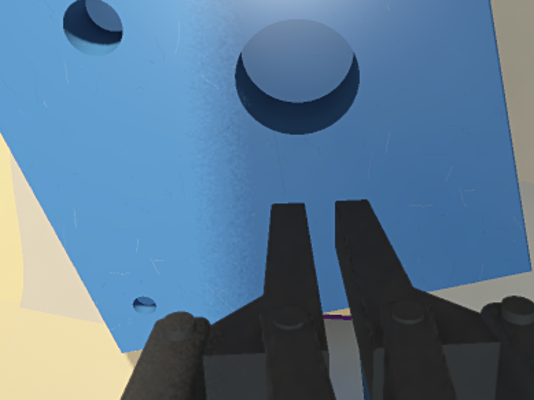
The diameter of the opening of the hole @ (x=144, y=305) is 0.6 cm.
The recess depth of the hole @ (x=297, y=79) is 1.7 cm.
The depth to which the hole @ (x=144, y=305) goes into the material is 0.4 cm.
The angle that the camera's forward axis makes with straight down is 33 deg.
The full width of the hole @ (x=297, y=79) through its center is 2.6 cm.
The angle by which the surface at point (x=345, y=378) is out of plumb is 0 deg.
